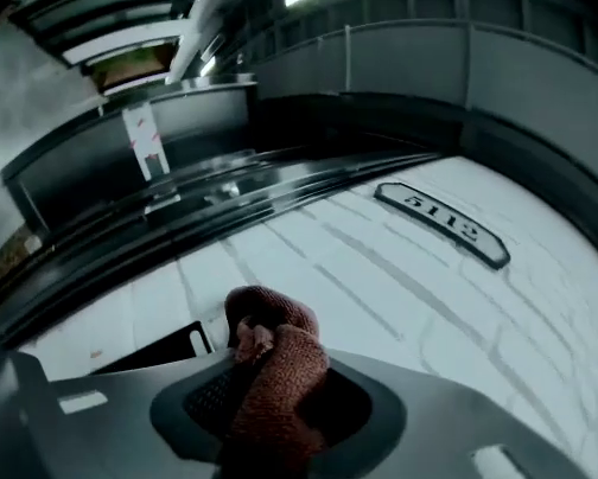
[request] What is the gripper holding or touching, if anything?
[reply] A reddish-brown cloth
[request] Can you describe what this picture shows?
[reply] A wide-angle view shows a bunched reddish-brown cloth at a grey gripper, over a pale surface with grey streaks and a numbered plaque, with dark panels and lights behind.
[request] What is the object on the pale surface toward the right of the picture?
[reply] It is a small plaque with a dark border and the number 5112 on it.
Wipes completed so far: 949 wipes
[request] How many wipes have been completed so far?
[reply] 949 wipes
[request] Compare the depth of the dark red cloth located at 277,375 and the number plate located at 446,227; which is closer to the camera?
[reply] The dark red cloth.
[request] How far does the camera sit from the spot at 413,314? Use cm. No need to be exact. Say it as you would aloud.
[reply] Sixteen centimetres.
